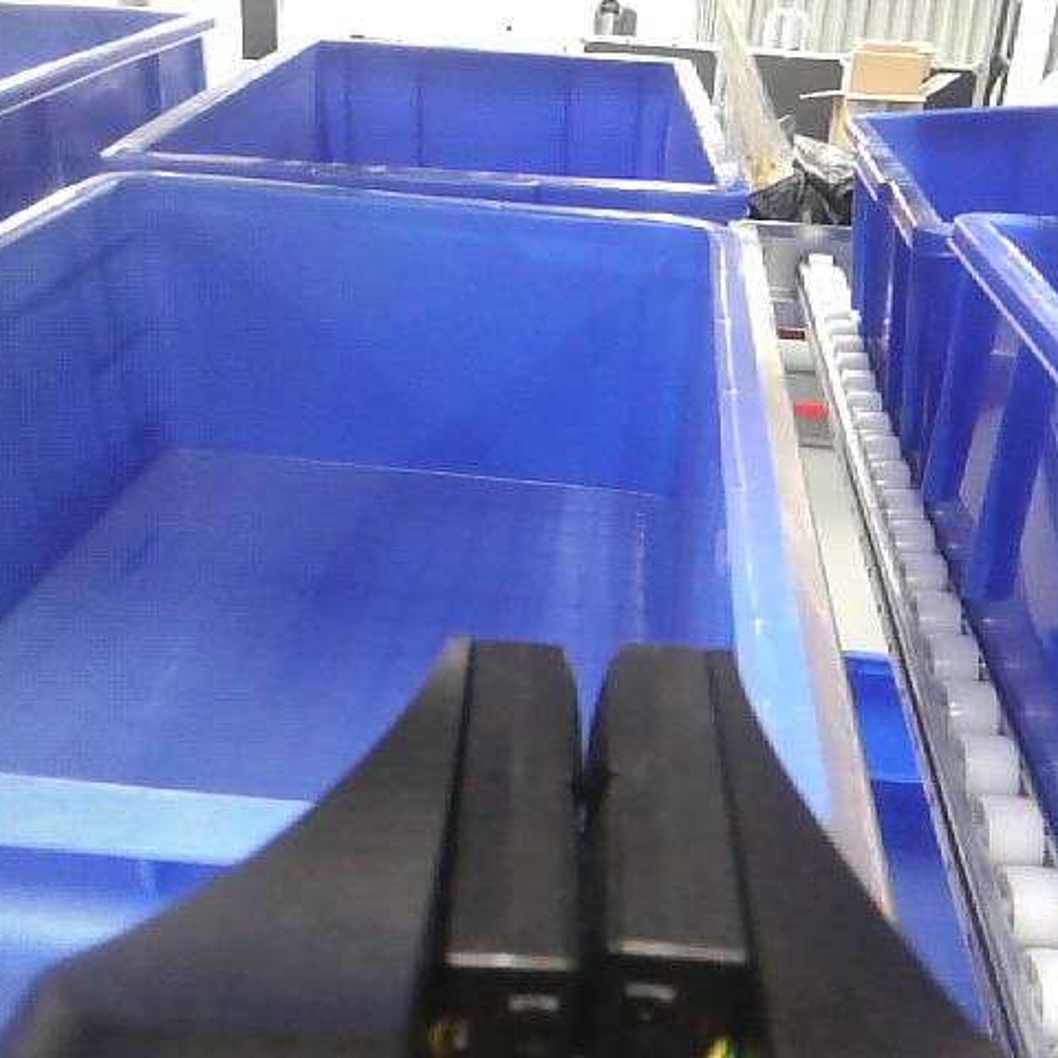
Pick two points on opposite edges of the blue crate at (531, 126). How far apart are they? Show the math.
True size ≈ 34.5 cm
Endpoints: (200, 98), (722, 143)
Size in pixels = sqrt((722 - 200)^2 + (143 - 98)^2) = 524 px
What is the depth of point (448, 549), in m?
0.565
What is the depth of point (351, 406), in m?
0.611
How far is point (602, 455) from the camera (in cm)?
61.4
